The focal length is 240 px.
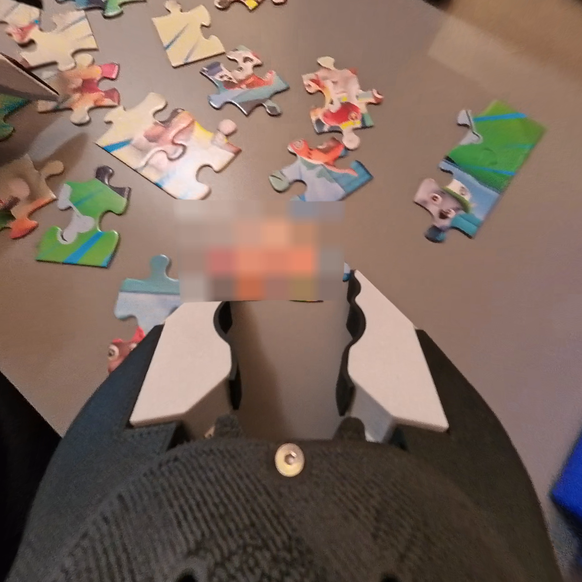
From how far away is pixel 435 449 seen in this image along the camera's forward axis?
0.06 meters

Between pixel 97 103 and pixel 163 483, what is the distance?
25.6cm

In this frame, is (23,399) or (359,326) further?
(23,399)

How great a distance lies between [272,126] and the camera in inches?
7.19

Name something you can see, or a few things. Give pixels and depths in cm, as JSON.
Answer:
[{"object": "grey table", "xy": [472, 315], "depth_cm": 14.9}]

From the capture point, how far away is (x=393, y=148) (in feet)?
0.59

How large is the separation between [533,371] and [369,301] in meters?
0.12

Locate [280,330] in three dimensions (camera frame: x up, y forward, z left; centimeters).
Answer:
(-2.4, 14.7, 0.6)

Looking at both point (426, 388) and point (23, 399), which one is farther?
point (23, 399)

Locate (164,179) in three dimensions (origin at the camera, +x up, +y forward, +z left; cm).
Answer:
(7.8, 17.0, 8.8)

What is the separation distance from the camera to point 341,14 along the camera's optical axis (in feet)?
0.69

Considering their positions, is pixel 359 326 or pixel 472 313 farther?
pixel 472 313

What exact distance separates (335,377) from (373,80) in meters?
0.23

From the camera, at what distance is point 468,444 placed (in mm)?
56

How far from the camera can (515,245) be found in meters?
0.16

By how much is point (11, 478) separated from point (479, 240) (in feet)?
1.11

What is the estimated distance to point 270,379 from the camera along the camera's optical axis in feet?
0.46

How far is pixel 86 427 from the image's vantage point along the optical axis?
5.9 cm
